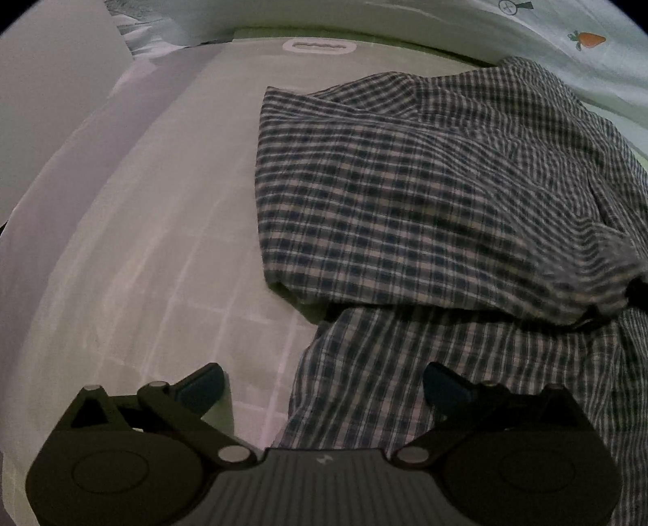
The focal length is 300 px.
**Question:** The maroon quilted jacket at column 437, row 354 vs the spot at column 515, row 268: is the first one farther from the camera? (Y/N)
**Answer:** There isn't a maroon quilted jacket in this view.

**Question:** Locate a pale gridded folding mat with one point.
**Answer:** column 170, row 259

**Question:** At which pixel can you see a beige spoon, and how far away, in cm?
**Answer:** I can't answer that: there isn't a beige spoon in the photo.

